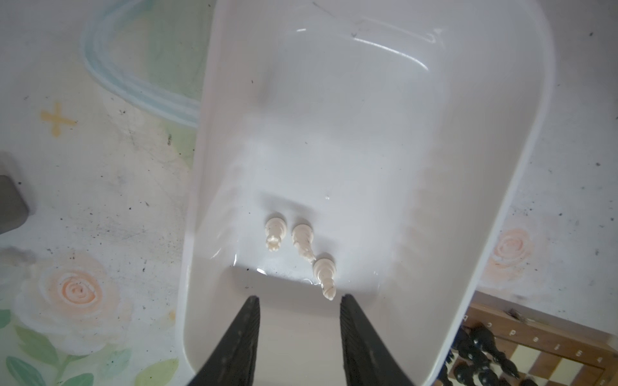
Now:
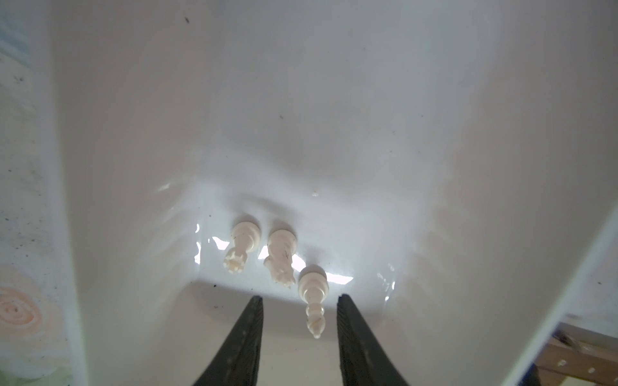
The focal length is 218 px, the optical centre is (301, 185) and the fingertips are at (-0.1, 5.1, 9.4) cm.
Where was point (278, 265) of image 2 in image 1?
[303, 246]
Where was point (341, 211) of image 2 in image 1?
[346, 210]
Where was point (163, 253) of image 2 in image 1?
[218, 240]
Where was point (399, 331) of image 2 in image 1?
[390, 305]
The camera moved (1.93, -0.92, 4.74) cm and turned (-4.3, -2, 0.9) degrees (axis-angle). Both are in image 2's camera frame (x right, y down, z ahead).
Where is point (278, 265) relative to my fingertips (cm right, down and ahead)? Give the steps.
Match in image 1: (303, 246)
Lens distortion: small
Without the rotation = (303, 246) rotated by (4.3, 2, -0.9) degrees = (311, 229)
Parallax in y = 229 - 265 = -36 px
Pixels from centre = 229 - 185 = 44 px
Depth = (focal length * move down - pixels from centre * move ahead) / parallax = (218 * (-0.92) - 44 * 4.74) / (-36) = (-200.56 - 208.56) / (-36) = -409.12 / (-36) = 11.4 cm
Right of the camera ~ -1.2 cm
Down from the camera ~ 3.9 cm
Offset = (right, down, depth) - fingertips = (-1.2, 3.9, 11.4) - (-0.1, 5.1, 9.4) = (-1.1, -1.2, 2.0) cm
Between the fingers? no
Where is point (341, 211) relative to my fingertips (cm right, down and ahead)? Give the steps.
Match in image 1: (346, 210)
Lens distortion: small
Without the rotation = (346, 210) rotated by (4.3, 2, -0.9) degrees = (354, 193)
Parallax in y = 193 - 211 = -18 px
Pixels from centre = 193 - 185 = 8 px
Depth = (focal length * move down - pixels from centre * move ahead) / parallax = (218 * (-0.92) - 8 * 4.74) / (-18) = (-200.56 - 37.92) / (-18) = -238.48 / (-18) = 13.2 cm
Right of the camera ~ 2.5 cm
Down from the camera ~ 1.4 cm
Offset = (right, down, depth) - fingertips = (2.5, 1.4, 13.2) - (-0.1, 5.1, 9.4) = (2.6, -3.7, 3.8) cm
Between the fingers? no
